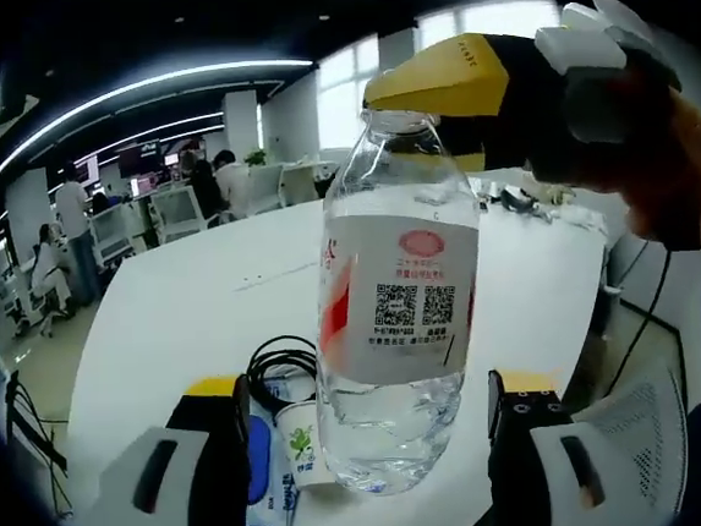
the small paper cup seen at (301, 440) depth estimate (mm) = 186
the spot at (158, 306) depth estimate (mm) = 481
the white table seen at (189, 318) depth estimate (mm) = 441
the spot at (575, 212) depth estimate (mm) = 922
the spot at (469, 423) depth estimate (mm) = 232
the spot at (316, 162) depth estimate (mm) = 3440
